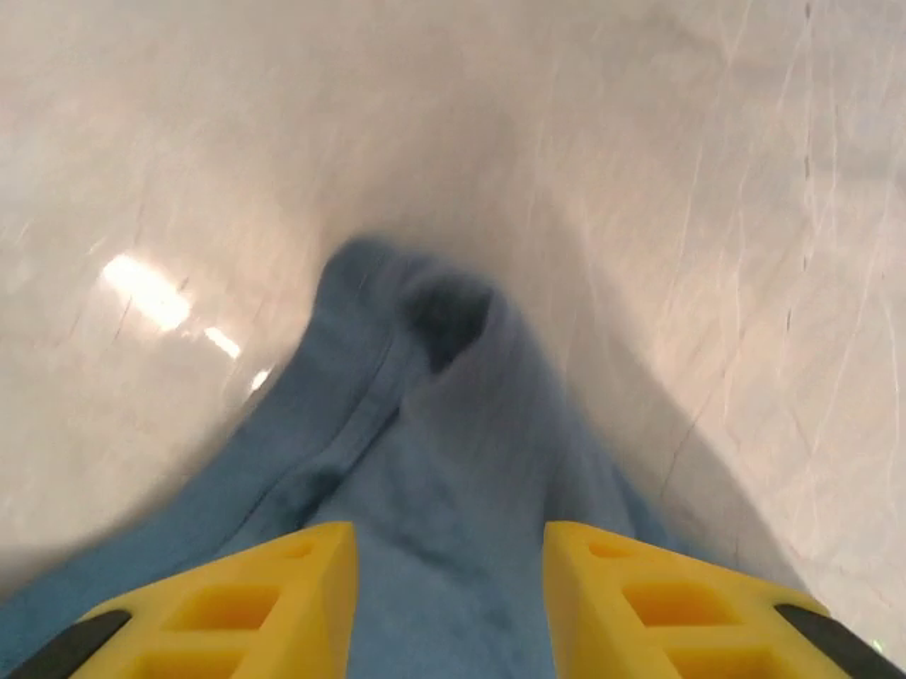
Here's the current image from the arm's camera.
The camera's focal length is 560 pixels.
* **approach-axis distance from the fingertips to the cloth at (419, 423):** 4.8 cm.
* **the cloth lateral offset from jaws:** Left: 0.7 cm.
